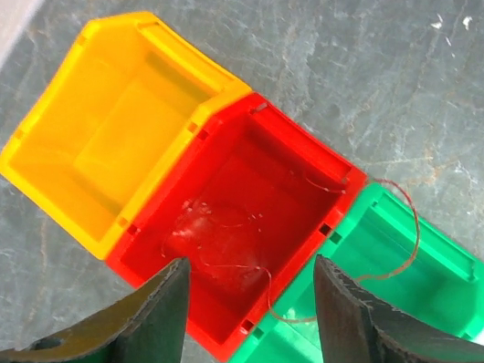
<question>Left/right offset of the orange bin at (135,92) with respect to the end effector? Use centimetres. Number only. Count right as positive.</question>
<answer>-11.1</answer>
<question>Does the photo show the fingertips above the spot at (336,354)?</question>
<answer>yes</answer>
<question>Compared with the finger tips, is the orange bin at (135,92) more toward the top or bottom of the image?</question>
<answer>top</answer>
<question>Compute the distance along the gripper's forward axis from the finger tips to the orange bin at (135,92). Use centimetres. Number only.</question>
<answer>24.8</answer>
